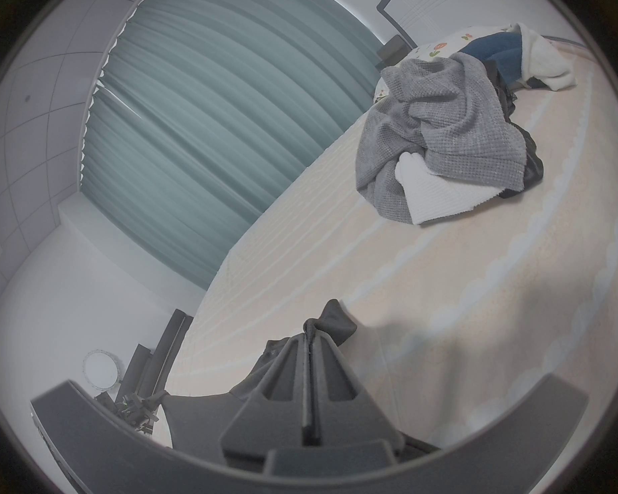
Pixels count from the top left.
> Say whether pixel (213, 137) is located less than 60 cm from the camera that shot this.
no
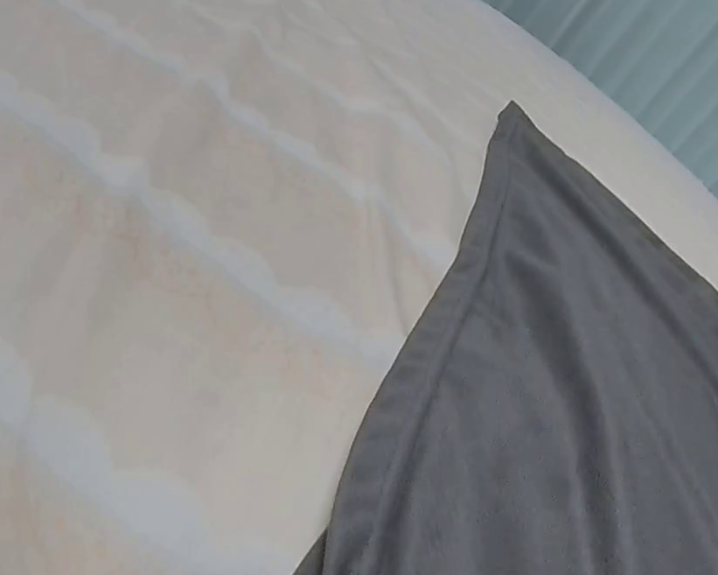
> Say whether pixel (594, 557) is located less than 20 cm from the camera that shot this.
yes
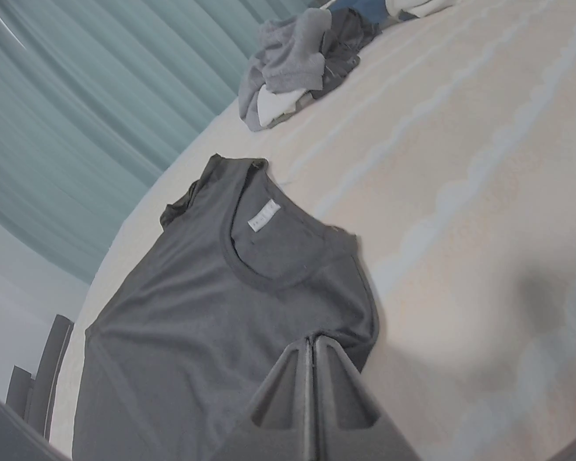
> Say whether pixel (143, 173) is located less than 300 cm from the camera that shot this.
yes
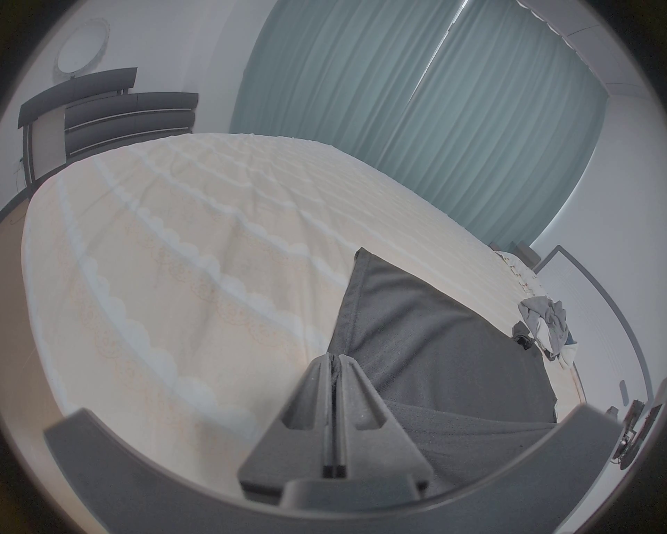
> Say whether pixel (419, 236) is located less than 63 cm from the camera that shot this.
yes
